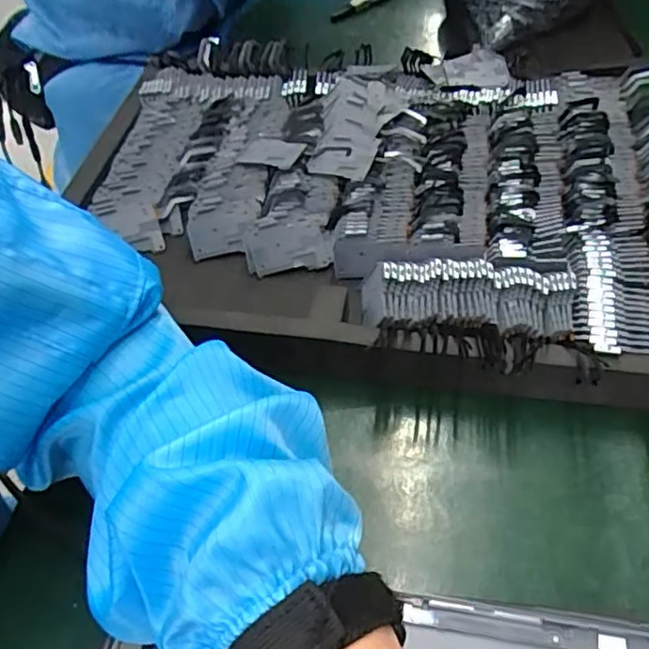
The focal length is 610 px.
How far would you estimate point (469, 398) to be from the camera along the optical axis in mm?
375

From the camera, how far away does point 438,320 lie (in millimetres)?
361

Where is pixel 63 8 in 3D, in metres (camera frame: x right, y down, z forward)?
(-0.294, -0.356, 0.708)

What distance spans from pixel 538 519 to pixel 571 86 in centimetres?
35.5

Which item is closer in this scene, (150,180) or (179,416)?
(179,416)

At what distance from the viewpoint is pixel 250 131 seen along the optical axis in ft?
1.580

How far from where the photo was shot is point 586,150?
0.434 meters

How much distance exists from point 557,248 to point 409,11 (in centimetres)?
44.3

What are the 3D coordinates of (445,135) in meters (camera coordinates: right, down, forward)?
(0.090, -0.140, 0.453)

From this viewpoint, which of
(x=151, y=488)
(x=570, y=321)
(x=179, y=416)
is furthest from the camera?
(x=570, y=321)

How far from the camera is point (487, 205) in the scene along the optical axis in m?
0.415

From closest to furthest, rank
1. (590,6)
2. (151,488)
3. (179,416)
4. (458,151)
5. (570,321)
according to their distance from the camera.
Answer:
(151,488) → (179,416) → (570,321) → (458,151) → (590,6)

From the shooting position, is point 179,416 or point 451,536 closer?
point 179,416

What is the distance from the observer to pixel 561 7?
0.586 m

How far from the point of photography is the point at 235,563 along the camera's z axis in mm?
207

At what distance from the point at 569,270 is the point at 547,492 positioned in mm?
133

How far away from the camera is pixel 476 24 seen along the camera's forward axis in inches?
24.15

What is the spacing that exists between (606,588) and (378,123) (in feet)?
1.121

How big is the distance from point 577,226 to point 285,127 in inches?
9.30

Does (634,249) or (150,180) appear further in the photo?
(150,180)

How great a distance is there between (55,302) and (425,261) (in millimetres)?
219

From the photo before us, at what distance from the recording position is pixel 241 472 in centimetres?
21.6

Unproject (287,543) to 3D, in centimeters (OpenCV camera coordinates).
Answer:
(-1.3, 7.6, 21.2)
